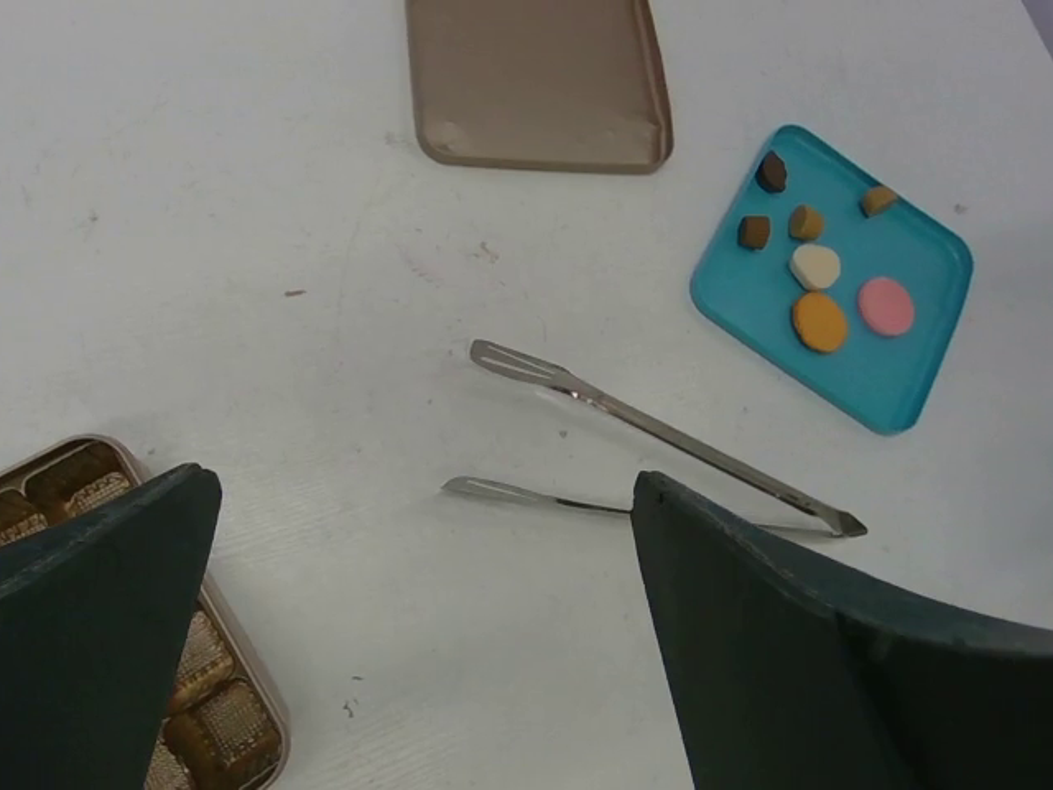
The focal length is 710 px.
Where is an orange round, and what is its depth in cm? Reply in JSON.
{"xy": [820, 320], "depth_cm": 49.3}
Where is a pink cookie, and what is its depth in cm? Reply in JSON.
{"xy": [882, 297], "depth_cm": 51.2}
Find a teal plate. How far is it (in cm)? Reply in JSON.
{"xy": [877, 374], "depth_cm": 50.2}
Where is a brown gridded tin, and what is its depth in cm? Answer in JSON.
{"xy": [229, 749], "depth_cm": 35.6}
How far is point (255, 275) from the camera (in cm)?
42.8
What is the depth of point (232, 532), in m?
0.388
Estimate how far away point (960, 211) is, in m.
0.563
